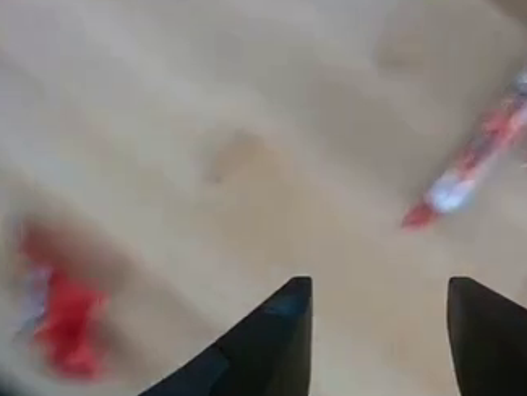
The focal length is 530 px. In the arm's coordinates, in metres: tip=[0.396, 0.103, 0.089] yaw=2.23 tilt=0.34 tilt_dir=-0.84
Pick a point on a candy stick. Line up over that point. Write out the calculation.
Candy stick: at (505, 122)
Going straight down, the gripper lands at: (458, 176)
Offset right in the image ≈ 0.014 m
Offset up in the image ≈ 0.021 m
Image right, in the arm's axes = (cos(yaw), sin(yaw)) = (cos(2.23), sin(2.23)) = (-0.612, 0.790)
Image up, in the arm's axes = (-sin(yaw), cos(yaw)) = (-0.790, -0.612)
Move = offset right * image right + offset up * image up = 0.014 * (-0.612, 0.790) + 0.021 * (-0.790, -0.612) = (-0.025, -0.002) m
Goal = tip + move = (0.396, 0.103) + (-0.025, -0.002) = (0.371, 0.101) m
Length of the move = sqrt((-0.025)^2 + (-0.002)^2) = 0.025 m
Lined up to begin with (within 0.02 m)? 0.025 >= 0.02, so no
